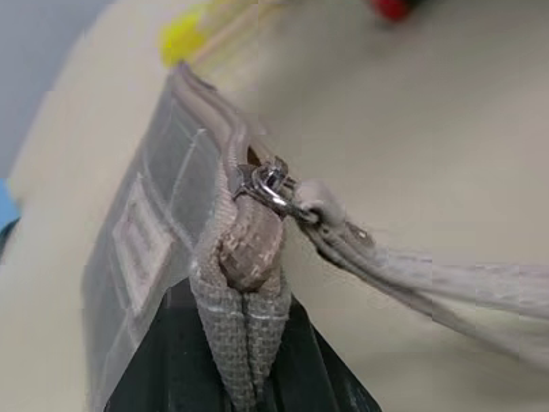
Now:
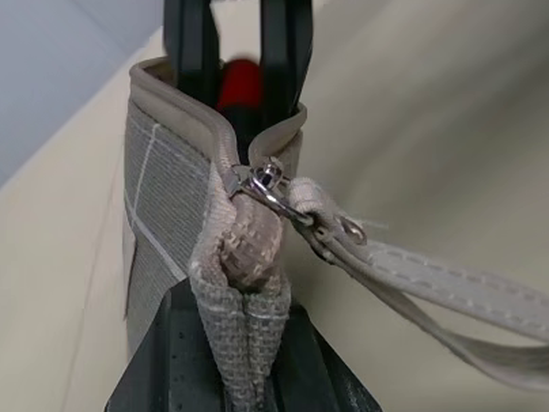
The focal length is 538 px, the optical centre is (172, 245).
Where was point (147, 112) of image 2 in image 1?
moved
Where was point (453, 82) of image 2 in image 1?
out of view
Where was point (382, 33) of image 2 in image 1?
out of view
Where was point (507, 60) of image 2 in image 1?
out of view
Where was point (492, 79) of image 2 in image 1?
out of view
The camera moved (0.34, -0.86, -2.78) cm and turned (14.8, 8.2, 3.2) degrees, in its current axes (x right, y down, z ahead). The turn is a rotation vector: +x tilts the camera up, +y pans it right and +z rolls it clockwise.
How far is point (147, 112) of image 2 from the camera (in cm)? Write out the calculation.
In image 1: it moved, so can't triangulate
Depth ≈ 14.7 cm
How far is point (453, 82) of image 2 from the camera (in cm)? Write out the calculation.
In image 1: out of view, so can't triangulate
Depth ≈ 21.5 cm
